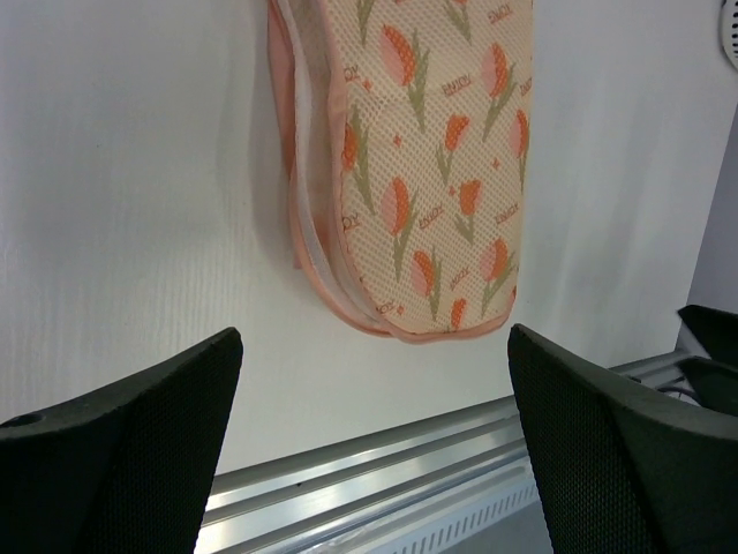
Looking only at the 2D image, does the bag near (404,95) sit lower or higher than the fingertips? higher
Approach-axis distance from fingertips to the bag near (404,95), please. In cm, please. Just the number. 14.0
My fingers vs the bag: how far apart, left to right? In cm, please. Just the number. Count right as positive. +1.7
